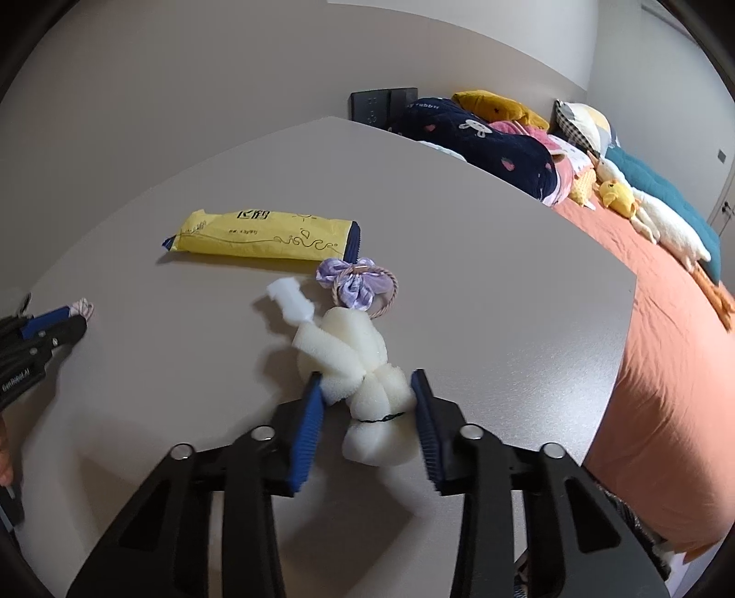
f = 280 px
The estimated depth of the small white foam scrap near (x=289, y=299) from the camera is 6 inches.
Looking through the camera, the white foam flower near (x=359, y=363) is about 4 inches away.
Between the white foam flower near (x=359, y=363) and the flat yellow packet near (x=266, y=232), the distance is 4 inches.
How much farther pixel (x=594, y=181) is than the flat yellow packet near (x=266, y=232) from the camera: 29 inches.
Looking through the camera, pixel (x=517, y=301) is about 6 inches away.
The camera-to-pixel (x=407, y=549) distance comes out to 3 inches.
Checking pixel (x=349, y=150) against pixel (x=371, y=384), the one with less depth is pixel (x=371, y=384).
